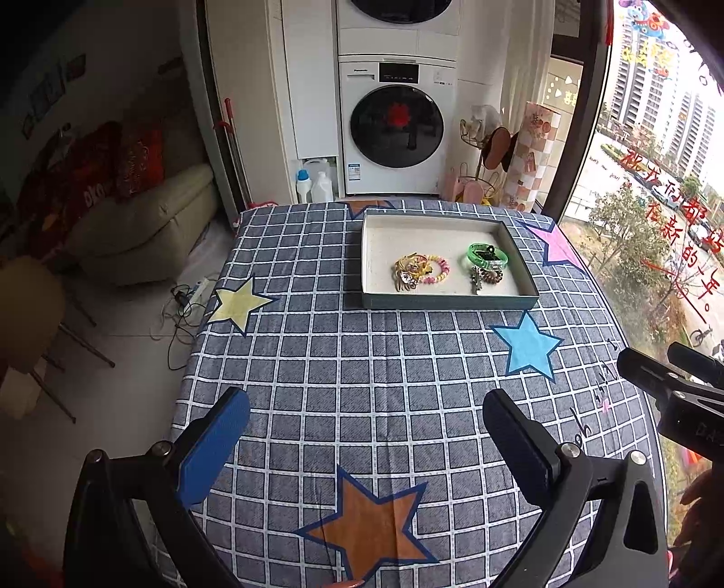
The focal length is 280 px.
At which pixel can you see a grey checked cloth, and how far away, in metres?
[362,362], 0.365 metres

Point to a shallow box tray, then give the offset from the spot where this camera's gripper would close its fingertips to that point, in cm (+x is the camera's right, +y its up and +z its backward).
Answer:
(516, 257), offset (28.3, 13.2, -33.3)

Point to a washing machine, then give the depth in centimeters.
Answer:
(398, 127), 122.2 centimeters

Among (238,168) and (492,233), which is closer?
(492,233)

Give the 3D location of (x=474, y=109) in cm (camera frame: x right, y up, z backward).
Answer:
(55.3, 101.1, -106.4)

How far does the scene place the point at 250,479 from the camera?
268 millimetres

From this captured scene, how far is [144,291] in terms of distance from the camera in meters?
1.179

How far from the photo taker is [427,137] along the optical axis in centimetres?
125.5

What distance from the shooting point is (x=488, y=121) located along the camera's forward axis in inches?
41.81

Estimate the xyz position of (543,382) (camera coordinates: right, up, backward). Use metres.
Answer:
(0.258, -0.106, -0.334)

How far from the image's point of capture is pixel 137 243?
0.878 m

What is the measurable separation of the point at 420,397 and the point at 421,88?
142.6 centimetres

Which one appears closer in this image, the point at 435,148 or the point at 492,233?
the point at 492,233

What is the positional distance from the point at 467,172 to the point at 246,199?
123.8cm

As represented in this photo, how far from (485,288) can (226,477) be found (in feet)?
1.553

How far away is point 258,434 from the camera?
11.93 inches

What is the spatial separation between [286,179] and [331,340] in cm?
109.5

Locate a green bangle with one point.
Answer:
[487,256]

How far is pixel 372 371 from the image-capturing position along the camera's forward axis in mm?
358

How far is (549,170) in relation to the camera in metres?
1.053

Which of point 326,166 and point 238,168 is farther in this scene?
point 326,166

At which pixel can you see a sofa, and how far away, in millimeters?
(150, 226), 834 millimeters
